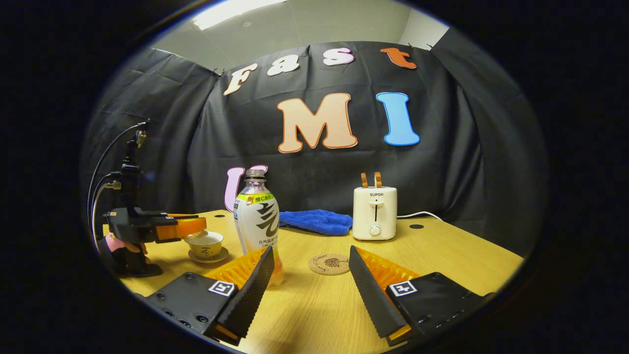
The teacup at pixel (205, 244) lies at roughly 0.216 m from the camera.
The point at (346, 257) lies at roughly 0.297 m from the camera.
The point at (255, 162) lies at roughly 0.756 m from the camera.
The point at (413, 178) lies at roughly 0.553 m from the camera.
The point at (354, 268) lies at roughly 0.118 m from the camera.
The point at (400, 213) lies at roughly 0.575 m from the camera.
